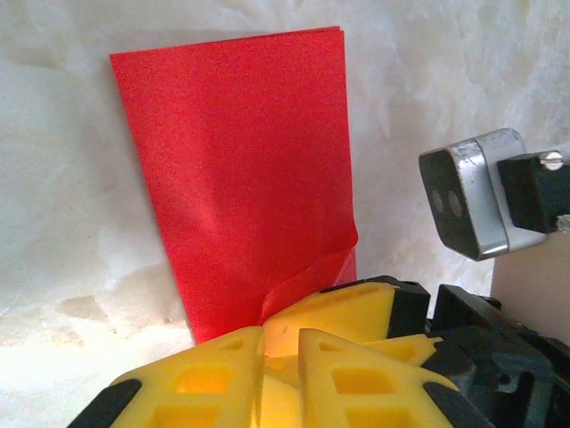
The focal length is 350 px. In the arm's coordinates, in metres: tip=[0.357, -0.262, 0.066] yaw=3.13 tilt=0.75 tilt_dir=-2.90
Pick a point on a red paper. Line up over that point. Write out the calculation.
Red paper: pixel (238, 122)
Where the gripper would land: (191, 281)
Offset right in the picture ≈ 0.021 m
Offset up in the picture ≈ 0.056 m
Picture right, in the arm's axes = (cos(yaw), sin(yaw)) = (cos(3.13), sin(3.13)) = (-1.000, 0.012)
Picture up, in the arm's axes = (-sin(yaw), cos(yaw)) = (-0.012, -1.000)
Move = offset right * picture right + offset up * picture up = 0.021 * (-1.000, 0.012) + 0.056 * (-0.012, -1.000) = (-0.022, -0.056) m
Target = tip + move = (0.357, -0.262) + (-0.022, -0.056) = (0.335, -0.318) m
Length of the move = sqrt((-0.022)^2 + (-0.056)^2) = 0.060 m
Lined up to begin with (within 0.02 m)? 0.060 >= 0.02, so no
